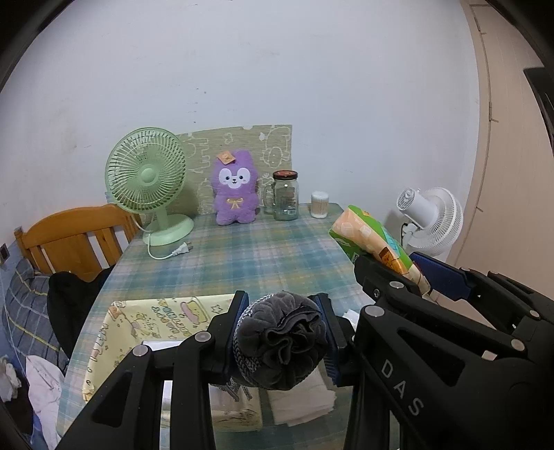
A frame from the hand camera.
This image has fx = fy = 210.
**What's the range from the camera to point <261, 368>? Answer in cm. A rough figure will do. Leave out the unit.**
7

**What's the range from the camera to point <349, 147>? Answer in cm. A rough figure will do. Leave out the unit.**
67

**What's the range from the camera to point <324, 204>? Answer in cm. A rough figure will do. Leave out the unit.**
63

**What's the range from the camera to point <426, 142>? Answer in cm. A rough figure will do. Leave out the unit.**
70

